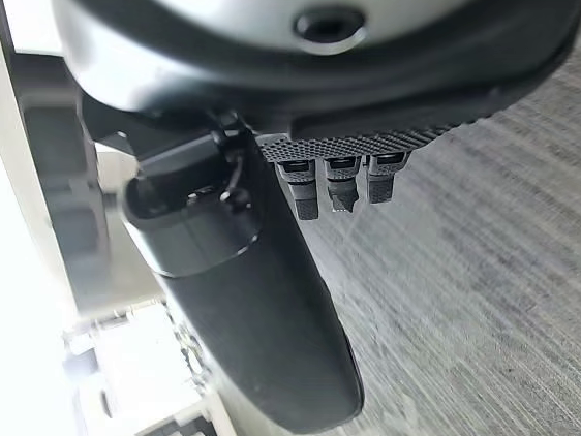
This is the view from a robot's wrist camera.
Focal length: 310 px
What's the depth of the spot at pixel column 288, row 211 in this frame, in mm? 72
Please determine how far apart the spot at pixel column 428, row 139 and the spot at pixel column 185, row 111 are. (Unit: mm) 62
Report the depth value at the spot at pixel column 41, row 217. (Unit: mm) 841
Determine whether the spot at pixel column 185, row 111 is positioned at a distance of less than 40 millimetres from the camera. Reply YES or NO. NO
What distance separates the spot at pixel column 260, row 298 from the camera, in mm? 65
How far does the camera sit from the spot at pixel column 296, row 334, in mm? 69
